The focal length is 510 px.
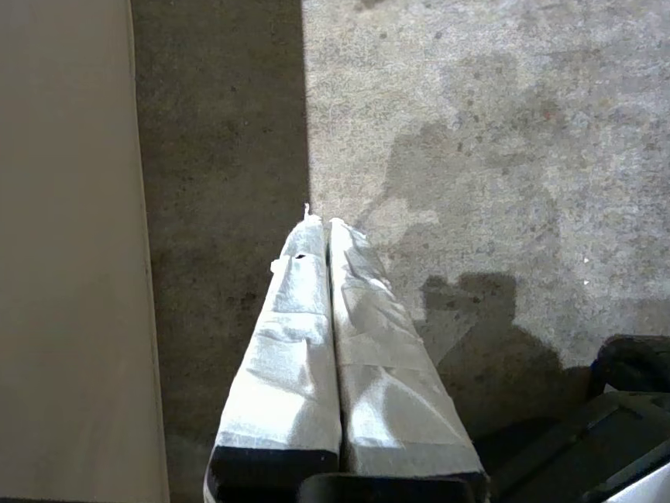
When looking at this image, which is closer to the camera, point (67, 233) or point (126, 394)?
point (67, 233)

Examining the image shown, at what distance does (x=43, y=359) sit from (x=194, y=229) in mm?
338

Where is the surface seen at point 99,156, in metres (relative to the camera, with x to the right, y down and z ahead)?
(-0.130, -0.052, 0.263)

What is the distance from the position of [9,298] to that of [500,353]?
493 millimetres

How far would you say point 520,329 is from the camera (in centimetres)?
55.1

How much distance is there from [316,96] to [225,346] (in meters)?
0.280

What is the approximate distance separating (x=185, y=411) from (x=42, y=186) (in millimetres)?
409

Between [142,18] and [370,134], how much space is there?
0.258 meters

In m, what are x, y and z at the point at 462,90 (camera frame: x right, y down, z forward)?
(0.124, -0.160, 0.518)

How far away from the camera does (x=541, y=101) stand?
523 millimetres

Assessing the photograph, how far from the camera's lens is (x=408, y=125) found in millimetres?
519

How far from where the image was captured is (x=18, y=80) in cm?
17.8

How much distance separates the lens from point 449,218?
533mm

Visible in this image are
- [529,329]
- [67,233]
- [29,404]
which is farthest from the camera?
[529,329]

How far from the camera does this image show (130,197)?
324 millimetres

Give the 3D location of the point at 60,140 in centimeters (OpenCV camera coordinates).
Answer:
(-12.3, -4.9, 21.1)

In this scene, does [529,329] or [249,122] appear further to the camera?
[529,329]

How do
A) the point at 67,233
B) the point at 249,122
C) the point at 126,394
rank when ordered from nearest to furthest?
the point at 67,233
the point at 126,394
the point at 249,122

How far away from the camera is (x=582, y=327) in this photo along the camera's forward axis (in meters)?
0.555

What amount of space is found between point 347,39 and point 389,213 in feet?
0.586

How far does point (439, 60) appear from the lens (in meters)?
0.513

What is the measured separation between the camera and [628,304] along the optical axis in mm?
554
